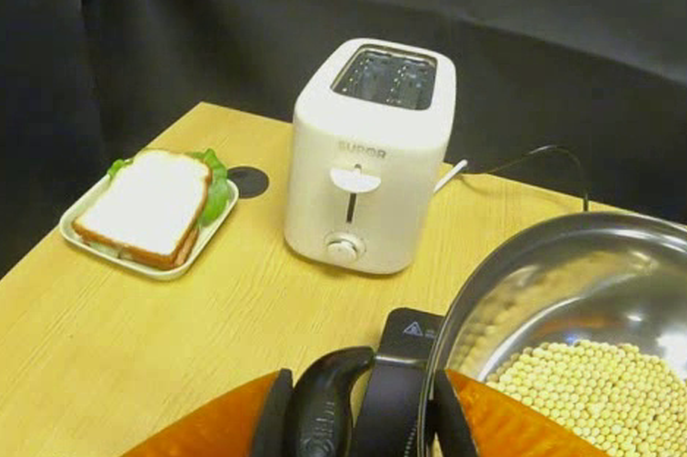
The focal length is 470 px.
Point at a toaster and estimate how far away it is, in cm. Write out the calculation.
Position in the image: (369, 155)
Edge pixels: (291, 136), (439, 172)
Span in the image = sqrt((439 - 291)^2 + (172 - 136)^2) = 152 px
Physical span ≈ 11.4 cm
Depth = focal length * physical span / span in the image = 470 * 11.4 / 152 = 35.2 cm
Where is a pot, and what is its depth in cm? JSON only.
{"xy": [659, 346], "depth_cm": 22.8}
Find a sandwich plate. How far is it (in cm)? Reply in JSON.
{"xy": [154, 214], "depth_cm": 36.3}
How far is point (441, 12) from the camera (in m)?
0.563
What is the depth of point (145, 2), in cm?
57.0
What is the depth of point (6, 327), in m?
0.269
